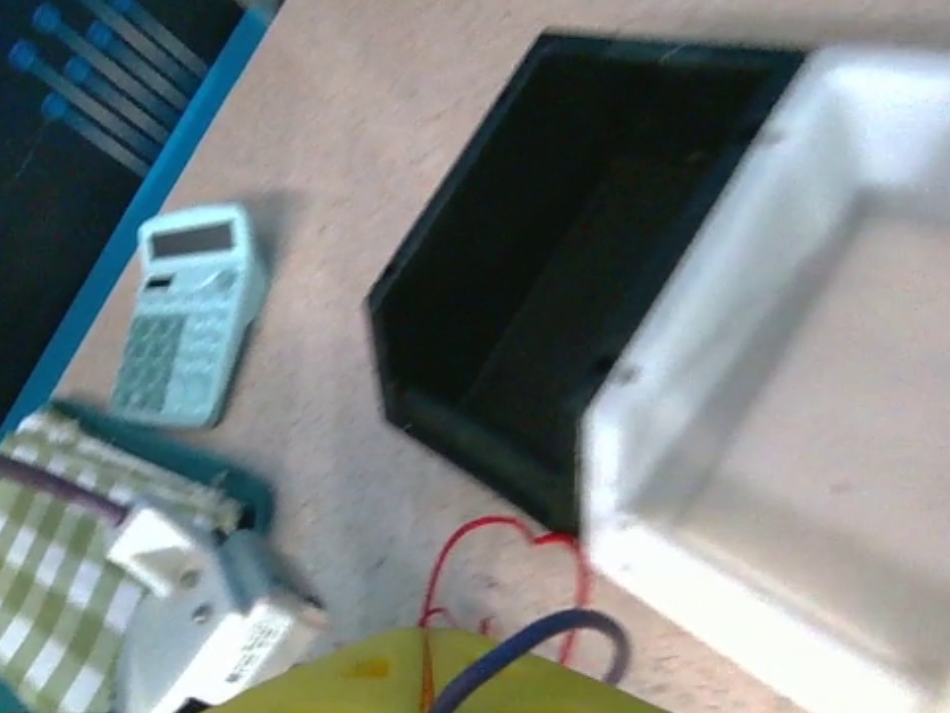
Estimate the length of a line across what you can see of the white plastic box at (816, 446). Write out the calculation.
Actual span ~ 19.8 cm
Edge pixels: (798, 701), (845, 49)
Apparent span = sqrt((845 - 798)**2 + (701 - 49)**2) = 654 px
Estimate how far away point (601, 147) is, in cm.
36.0
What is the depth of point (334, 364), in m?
0.44
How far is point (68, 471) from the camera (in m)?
0.55
